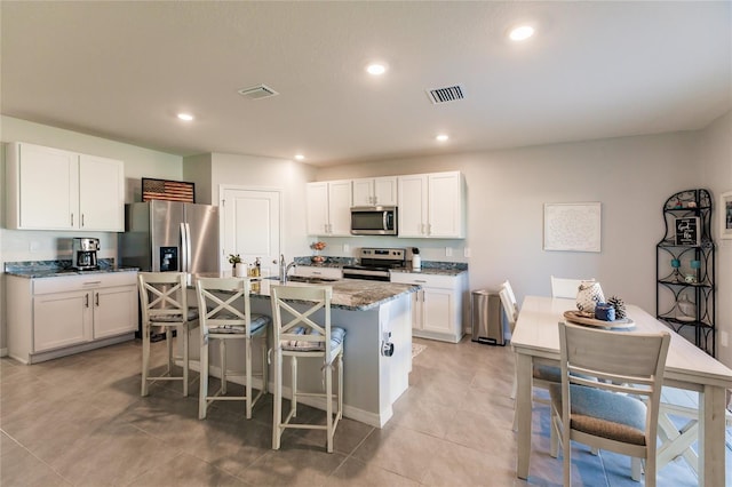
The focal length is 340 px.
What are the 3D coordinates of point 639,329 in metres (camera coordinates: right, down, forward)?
(1.72, 0.54, 2.17)

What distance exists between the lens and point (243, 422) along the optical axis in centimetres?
249

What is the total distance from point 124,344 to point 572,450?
478cm

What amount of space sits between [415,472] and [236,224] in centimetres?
423

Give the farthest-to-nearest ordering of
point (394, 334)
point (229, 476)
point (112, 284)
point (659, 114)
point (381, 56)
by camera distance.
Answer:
point (112, 284), point (659, 114), point (394, 334), point (381, 56), point (229, 476)

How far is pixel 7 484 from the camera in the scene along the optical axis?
1883 millimetres

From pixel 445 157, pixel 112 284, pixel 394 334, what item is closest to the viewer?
pixel 394 334

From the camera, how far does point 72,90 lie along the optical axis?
2895 mm

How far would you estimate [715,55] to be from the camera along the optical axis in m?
2.24

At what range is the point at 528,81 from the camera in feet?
8.68

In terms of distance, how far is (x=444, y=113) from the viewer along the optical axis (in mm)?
3369

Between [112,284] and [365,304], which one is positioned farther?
[112,284]

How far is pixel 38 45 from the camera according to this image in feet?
7.22

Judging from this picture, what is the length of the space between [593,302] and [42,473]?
137 inches

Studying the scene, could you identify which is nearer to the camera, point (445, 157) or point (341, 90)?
point (341, 90)

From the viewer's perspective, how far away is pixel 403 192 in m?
4.97

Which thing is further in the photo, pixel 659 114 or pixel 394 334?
pixel 659 114

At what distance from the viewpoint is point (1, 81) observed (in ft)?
8.96

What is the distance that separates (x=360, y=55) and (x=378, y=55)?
11 centimetres

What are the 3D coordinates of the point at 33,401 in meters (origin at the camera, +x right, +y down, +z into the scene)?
(-2.70, 1.29, 2.79)

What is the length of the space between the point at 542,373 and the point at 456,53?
2150 mm

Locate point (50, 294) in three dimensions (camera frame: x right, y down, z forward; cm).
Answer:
(-333, 54, 364)

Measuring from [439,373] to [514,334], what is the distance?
150 cm
